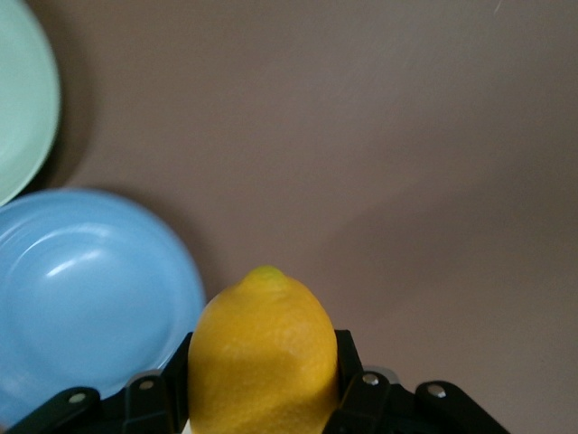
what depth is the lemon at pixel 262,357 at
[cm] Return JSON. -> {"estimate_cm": 11.3}
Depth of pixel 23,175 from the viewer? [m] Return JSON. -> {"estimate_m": 0.258}
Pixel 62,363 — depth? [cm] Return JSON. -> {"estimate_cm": 28.1}
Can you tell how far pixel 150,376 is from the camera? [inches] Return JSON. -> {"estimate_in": 4.6}
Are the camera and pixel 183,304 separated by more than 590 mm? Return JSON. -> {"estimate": false}
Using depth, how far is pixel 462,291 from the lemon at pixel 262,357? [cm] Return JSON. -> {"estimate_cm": 26.4}
